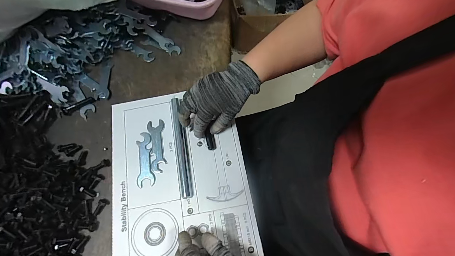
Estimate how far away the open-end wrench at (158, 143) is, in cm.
36.9
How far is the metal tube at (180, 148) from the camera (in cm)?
36.1
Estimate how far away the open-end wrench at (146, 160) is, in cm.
36.3
